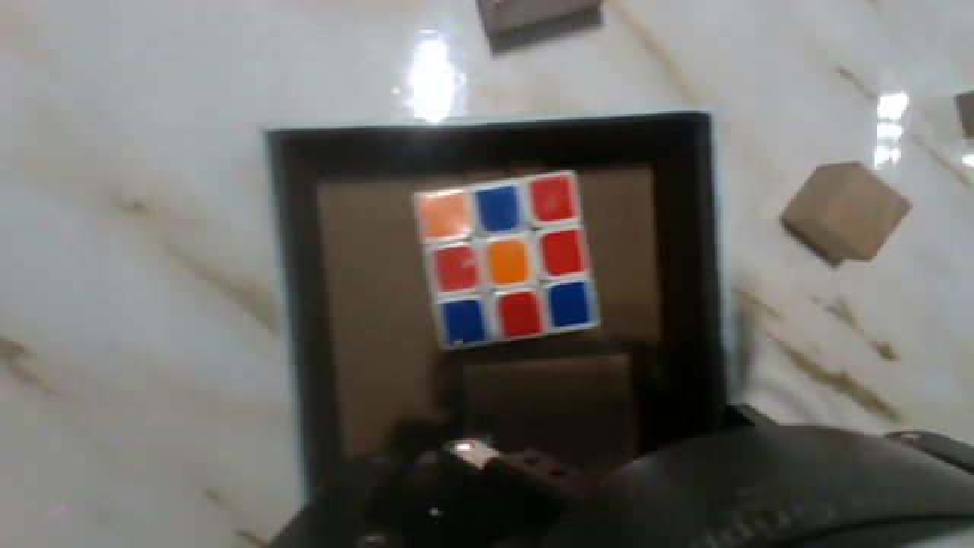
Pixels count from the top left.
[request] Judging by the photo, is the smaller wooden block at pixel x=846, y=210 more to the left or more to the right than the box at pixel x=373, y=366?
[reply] Right
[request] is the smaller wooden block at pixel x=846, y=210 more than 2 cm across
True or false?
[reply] True
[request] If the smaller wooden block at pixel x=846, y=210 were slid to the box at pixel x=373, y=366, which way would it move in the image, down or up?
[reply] Down
